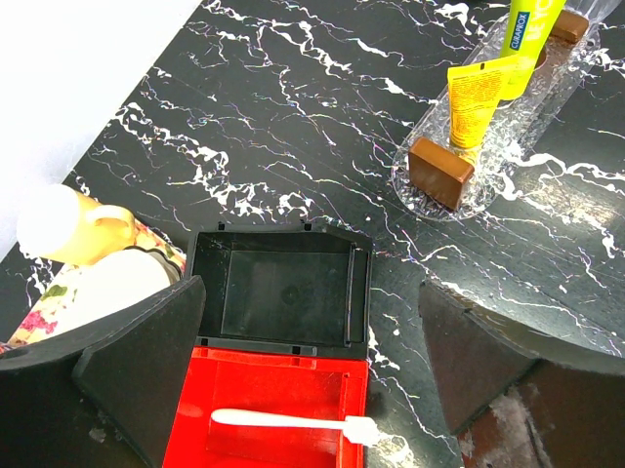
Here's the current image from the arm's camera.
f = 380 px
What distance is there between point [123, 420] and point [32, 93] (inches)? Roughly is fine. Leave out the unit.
21
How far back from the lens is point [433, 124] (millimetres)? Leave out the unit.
361
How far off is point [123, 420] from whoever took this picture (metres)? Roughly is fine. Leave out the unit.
0.09
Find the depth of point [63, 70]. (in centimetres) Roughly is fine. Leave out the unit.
48
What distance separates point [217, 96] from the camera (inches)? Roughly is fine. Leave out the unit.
21
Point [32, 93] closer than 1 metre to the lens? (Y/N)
Y
